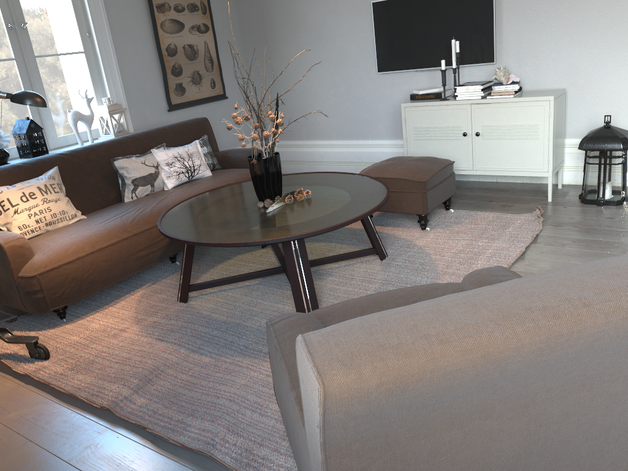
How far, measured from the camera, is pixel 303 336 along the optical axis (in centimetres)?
102

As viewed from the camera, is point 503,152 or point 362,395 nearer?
point 362,395

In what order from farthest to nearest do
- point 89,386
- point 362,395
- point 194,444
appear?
point 89,386 > point 194,444 > point 362,395

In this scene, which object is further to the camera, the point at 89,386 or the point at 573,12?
the point at 573,12

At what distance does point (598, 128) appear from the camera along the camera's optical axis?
3732 mm

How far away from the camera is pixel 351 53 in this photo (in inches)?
198

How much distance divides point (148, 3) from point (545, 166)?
351cm

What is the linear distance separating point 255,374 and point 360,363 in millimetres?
1448

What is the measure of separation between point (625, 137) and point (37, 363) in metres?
3.72

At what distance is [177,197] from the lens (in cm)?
367

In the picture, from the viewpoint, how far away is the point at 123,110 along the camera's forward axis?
14.5 feet

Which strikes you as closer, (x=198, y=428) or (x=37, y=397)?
(x=198, y=428)

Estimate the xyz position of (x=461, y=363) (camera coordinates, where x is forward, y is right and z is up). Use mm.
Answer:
(949, 257, -229)

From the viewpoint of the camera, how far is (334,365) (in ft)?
3.06

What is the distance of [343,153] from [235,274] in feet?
7.91

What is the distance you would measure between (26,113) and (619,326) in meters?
4.16

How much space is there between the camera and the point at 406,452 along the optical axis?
1053 millimetres

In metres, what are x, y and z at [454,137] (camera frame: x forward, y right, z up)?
(4.20, 1.09, 0.73)

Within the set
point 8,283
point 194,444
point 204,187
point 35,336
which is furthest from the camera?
point 204,187

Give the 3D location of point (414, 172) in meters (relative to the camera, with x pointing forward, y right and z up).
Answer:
(3.58, 0.66, 0.39)

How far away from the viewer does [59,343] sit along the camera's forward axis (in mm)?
2763

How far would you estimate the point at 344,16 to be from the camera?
16.2 feet

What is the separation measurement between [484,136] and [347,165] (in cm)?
166
